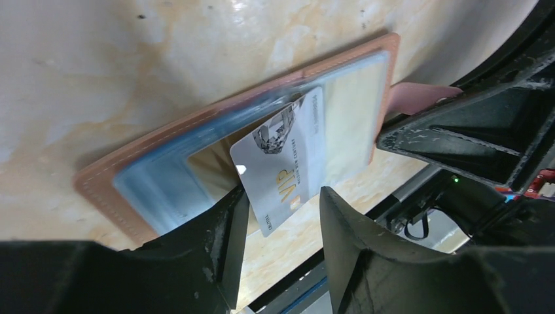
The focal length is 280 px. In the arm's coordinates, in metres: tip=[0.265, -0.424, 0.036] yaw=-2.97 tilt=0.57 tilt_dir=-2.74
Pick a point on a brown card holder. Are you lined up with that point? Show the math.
Brown card holder: at (93, 179)
Where the gripper would land: (274, 184)
Offset right in the image ≈ -0.074 m
Offset up in the image ≈ 0.035 m
Image right, in the arm's axes = (cos(yaw), sin(yaw)) = (cos(-2.97), sin(-2.97)) = (-0.985, -0.171)
Image up, in the arm's axes = (-sin(yaw), cos(yaw)) = (0.171, -0.985)
Move = offset right × image right + offset up × image up = -0.074 × (-0.985, -0.171) + 0.035 × (0.171, -0.985) = (0.079, -0.022) m
Goal = tip + move = (0.265, -0.424) + (0.079, -0.022) = (0.344, -0.446) m
Length of the move = √(0.079² + (-0.022)²) = 0.082 m
Lined up (within 0.02 m)? 0.082 ≥ 0.02, so no
